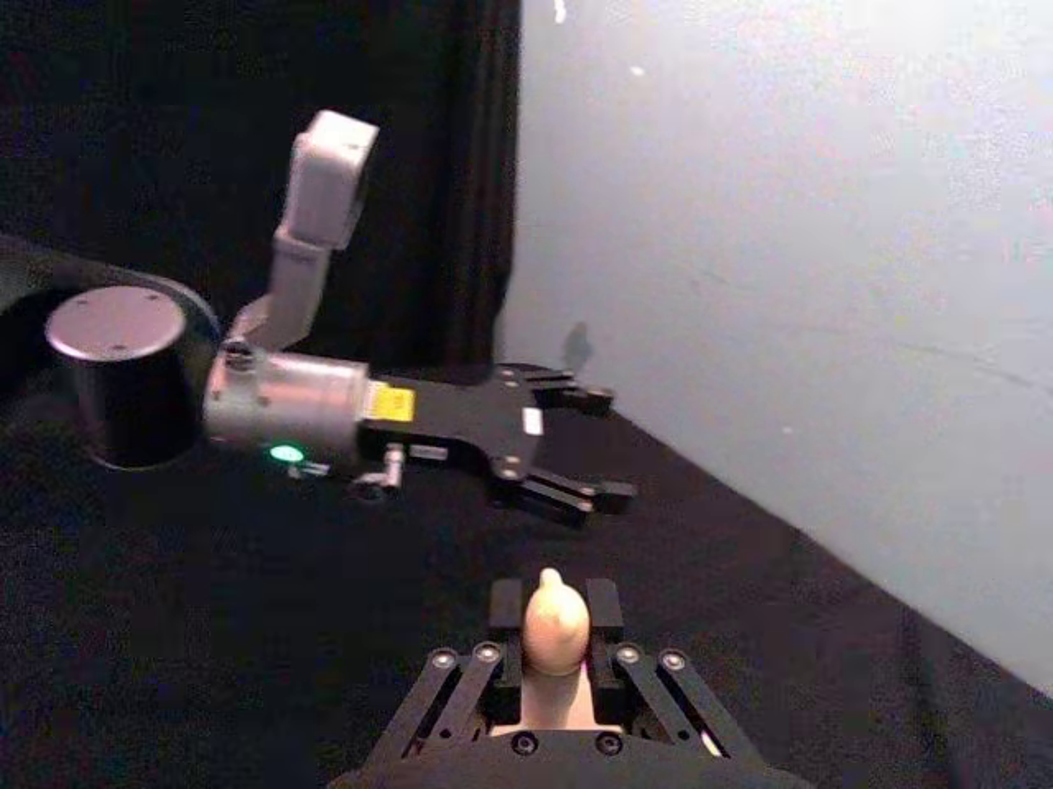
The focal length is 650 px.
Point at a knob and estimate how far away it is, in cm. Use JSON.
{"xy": [555, 622], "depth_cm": 14.4}
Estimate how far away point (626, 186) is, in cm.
72.3
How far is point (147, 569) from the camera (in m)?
0.42
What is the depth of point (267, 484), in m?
0.54
